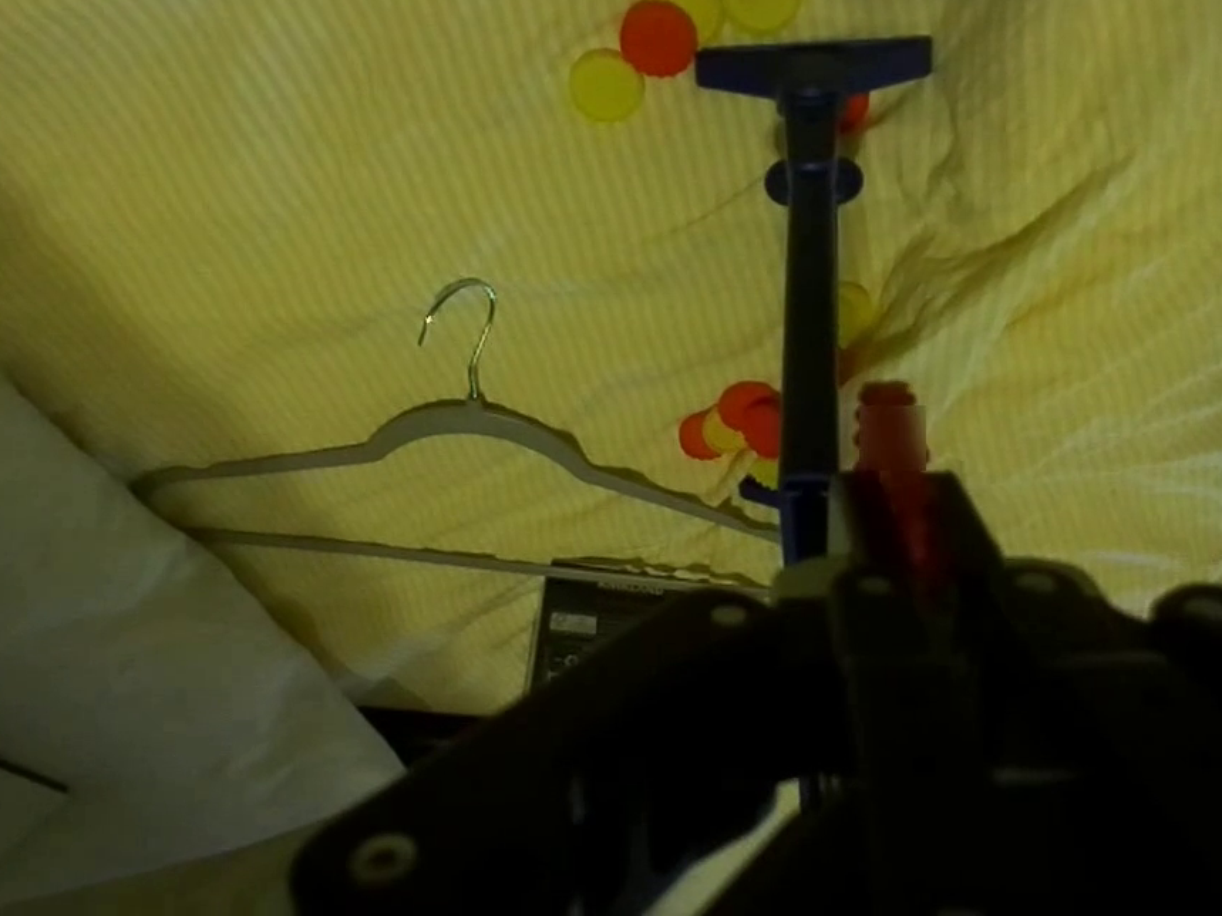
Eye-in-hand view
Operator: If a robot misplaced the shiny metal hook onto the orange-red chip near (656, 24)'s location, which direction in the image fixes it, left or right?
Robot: left
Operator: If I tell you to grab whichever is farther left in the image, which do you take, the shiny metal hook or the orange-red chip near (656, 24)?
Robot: the shiny metal hook
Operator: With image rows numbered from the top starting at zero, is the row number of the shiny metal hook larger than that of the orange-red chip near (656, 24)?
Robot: yes
